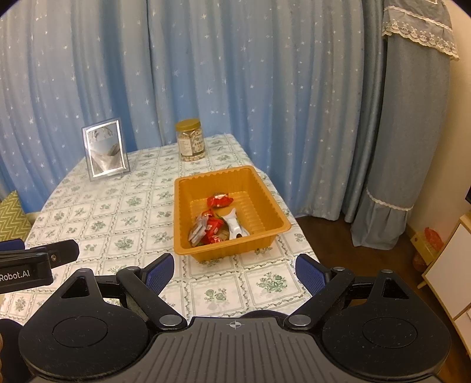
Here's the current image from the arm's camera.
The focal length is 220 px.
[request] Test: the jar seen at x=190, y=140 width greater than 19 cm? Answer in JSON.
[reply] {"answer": false}
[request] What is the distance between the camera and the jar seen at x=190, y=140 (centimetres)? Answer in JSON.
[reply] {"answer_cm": 75.0}
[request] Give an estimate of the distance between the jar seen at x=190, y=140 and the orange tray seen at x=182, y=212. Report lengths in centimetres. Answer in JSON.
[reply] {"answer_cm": 36.3}
